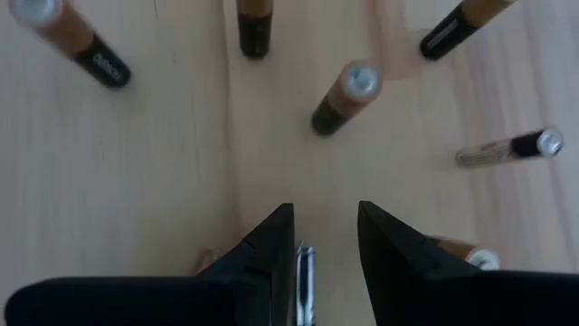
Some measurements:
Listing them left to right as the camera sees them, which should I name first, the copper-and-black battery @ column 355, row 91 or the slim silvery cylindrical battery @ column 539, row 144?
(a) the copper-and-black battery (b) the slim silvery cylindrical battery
(a) the copper-and-black battery

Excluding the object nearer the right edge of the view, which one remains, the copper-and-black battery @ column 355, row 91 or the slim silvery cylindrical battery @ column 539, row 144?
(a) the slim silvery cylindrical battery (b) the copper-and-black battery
(b) the copper-and-black battery

